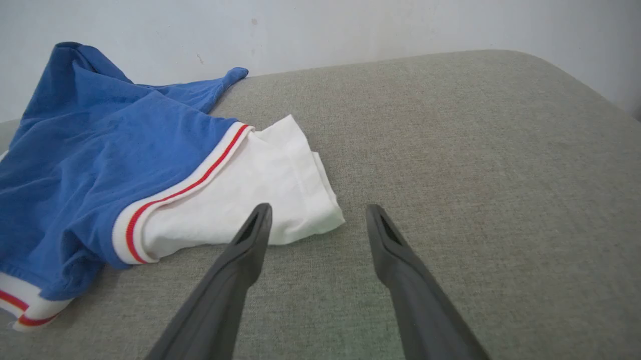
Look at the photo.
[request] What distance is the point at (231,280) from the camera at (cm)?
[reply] 7.2cm
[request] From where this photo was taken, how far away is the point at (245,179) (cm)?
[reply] 18.8cm
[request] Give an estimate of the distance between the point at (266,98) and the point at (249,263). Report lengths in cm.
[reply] 25.4cm
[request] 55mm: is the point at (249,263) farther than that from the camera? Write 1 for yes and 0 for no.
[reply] 1
